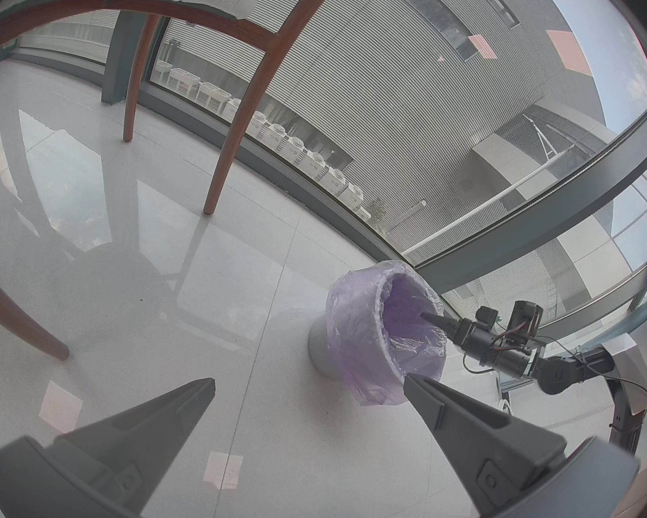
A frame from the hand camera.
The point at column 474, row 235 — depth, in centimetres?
79cm.

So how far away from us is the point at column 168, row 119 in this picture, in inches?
19in.

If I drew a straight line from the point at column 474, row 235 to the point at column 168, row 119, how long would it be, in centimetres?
123cm.

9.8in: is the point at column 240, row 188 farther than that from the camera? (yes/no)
Yes.

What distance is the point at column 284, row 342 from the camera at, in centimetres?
43cm.

